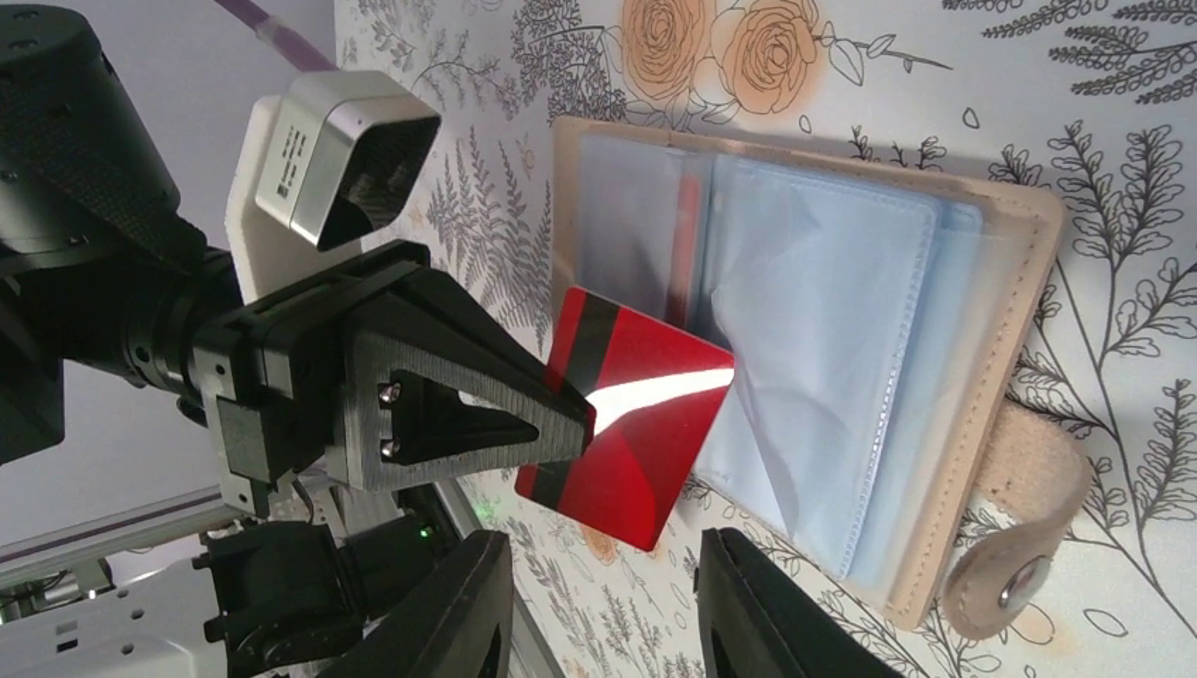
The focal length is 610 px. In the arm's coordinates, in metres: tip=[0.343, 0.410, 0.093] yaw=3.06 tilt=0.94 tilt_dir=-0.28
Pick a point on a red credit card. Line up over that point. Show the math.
Red credit card: pixel (645, 370)
Spot straight below the gripper: (892, 433)
Error right in the image: about -0.066 m
Error up in the image: about 0.002 m
Image right, in the arm's axes = (cos(yaw), sin(yaw)) = (cos(3.06), sin(3.06)) = (-0.997, 0.082)
Image up, in the arm's axes = (-sin(yaw), cos(yaw)) = (-0.082, -0.997)
Move = error right * image right + error up * image up = -0.066 * (-0.997, 0.082) + 0.002 * (-0.082, -0.997) = (0.066, -0.007) m
Goal = tip + move = (0.343, 0.410) + (0.066, -0.007) = (0.409, 0.403) m
Length of the move = sqrt(0.066^2 + (-0.007)^2) = 0.066 m
Lined up before the move (within 0.02 m)? 0.066 >= 0.02, so no
